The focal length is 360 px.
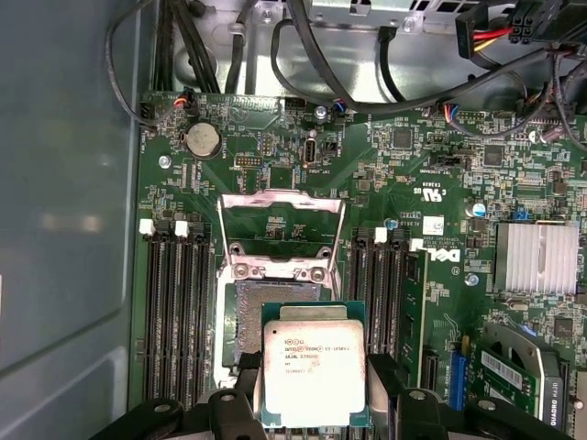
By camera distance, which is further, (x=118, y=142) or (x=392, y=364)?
(x=118, y=142)

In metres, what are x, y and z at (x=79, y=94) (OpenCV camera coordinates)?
(-0.097, -0.059, 0.163)

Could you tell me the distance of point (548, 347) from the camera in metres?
0.17

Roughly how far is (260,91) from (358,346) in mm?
173

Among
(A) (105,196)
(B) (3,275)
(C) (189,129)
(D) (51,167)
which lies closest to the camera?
(B) (3,275)

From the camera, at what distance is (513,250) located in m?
0.22

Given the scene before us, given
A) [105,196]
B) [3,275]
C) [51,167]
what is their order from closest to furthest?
[3,275] < [51,167] < [105,196]

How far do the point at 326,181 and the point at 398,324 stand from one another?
9.9cm

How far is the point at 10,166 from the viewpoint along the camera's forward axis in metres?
0.12

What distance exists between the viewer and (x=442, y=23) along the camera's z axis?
9.46 inches

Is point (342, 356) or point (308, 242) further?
point (308, 242)

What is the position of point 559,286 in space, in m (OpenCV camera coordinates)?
(0.161, 0.037, 0.217)

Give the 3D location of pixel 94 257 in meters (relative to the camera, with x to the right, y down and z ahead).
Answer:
(-0.102, 0.017, 0.185)

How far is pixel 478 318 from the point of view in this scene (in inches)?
8.96

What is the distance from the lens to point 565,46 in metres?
0.20

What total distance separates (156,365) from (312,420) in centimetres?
12.6

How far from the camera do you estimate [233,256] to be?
21.9 centimetres

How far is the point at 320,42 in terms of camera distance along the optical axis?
0.784ft

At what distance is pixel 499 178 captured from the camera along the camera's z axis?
22.7cm

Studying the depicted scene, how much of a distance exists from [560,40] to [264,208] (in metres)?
0.18

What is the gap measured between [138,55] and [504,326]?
258mm

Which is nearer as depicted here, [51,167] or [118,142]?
[51,167]

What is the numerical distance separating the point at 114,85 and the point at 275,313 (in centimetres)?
14.3
